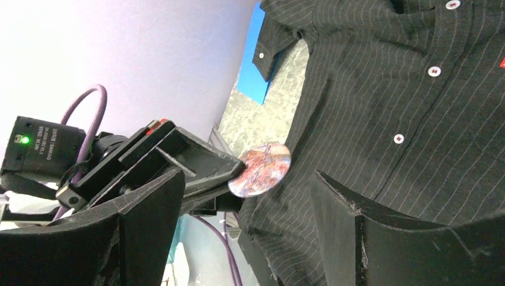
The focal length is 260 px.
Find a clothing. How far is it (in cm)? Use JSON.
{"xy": [398, 121], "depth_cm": 30.7}
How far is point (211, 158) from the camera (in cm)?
18.6
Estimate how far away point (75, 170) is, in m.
0.232
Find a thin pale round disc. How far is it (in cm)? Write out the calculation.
Location: (267, 160)
Opposite edges: (228, 182), (290, 158)
Apparent size = sqrt((290 - 228)^2 + (182 - 158)^2) = 66 px
Real size ≈ 4.3 cm
Depth = focal length * real size / apparent size = 260 * 4.3 / 66 = 16.9 cm
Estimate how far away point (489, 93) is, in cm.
23.9
